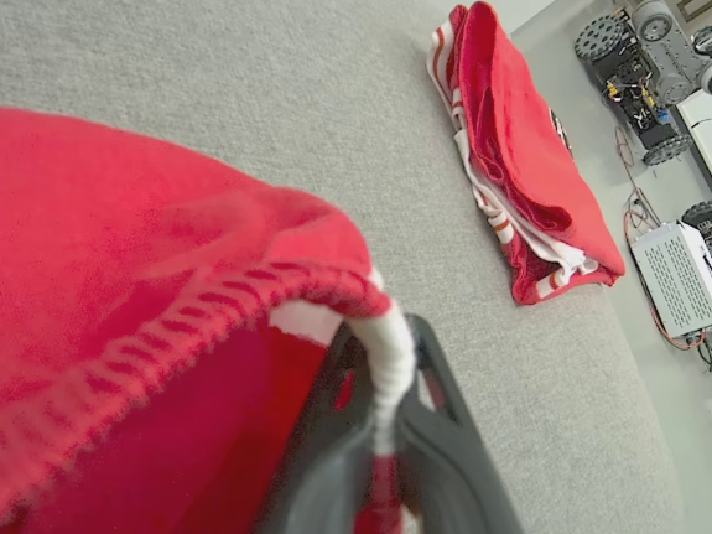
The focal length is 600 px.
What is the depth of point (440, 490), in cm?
7.3
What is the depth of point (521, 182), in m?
0.358
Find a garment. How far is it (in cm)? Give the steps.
Location: (528, 186)
Edges: (458, 6), (571, 286)
Span in pixels = √((571 - 458)² + (286 - 6)²) = 302 px
Actual span ≈ 18.9 cm
Depth = focal length · actual span / span in pixels = 600 · 18.9 / 302 = 37.5 cm
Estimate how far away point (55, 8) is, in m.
0.191
